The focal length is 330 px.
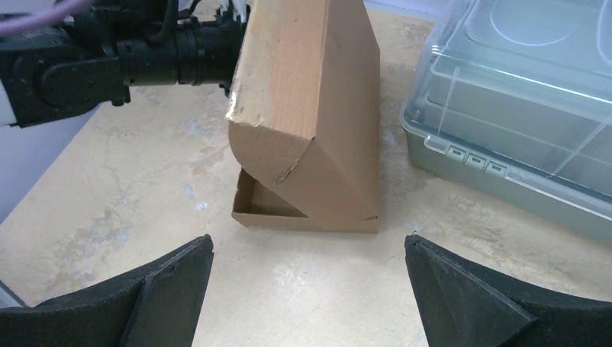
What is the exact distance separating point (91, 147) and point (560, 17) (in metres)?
0.686

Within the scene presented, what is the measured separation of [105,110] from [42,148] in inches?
4.90

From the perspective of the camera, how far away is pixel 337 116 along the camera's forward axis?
27.5cm

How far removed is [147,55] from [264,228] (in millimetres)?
259

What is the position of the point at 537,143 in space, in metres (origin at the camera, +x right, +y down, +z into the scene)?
(0.205, -0.027, 0.286)

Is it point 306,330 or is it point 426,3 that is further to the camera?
point 426,3

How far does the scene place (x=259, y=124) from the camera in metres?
0.217

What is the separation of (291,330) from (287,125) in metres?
0.286

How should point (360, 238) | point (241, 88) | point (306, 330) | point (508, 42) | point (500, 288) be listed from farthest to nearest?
point (360, 238) > point (306, 330) > point (508, 42) > point (241, 88) > point (500, 288)

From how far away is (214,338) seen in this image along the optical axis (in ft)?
1.364

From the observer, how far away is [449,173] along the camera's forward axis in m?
0.414

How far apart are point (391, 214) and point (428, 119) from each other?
0.145 metres

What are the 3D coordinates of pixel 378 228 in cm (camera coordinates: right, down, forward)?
(9.6, 7.2, 43.0)

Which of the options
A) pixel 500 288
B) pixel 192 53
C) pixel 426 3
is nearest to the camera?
pixel 500 288

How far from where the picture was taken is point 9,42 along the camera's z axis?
0.223 metres

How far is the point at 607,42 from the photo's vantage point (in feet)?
0.786

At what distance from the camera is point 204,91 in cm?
59.8

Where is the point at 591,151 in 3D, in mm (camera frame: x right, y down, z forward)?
(232, -18, 260)

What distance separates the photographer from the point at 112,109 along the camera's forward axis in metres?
0.629

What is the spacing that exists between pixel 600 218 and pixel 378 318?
0.250 m

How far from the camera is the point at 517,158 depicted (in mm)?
312

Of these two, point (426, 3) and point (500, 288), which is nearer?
point (500, 288)

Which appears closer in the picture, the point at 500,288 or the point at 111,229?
the point at 500,288
